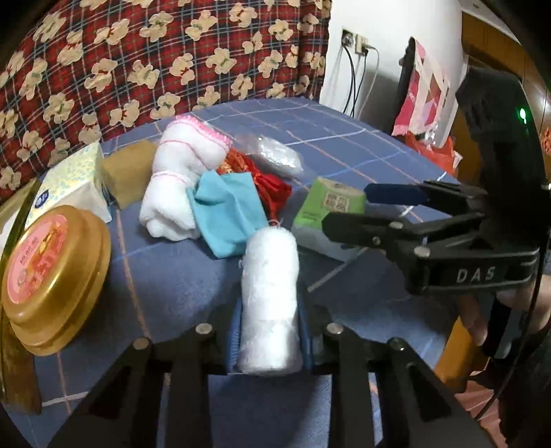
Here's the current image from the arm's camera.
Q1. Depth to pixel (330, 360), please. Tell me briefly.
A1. About 2.6 in from the camera.

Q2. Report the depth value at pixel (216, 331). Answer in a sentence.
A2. I'd say 3.1 in.

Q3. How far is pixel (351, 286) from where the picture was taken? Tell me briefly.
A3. Maybe 5.3 in.

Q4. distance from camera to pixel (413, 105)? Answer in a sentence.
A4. Its depth is about 24.5 in.

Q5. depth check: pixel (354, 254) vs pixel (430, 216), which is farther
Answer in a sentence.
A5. Pixel (430, 216), it's more distant.

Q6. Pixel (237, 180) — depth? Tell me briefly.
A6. Depth: 6.2 in.

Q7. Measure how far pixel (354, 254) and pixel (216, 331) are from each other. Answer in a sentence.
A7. The distance is about 4.5 in.

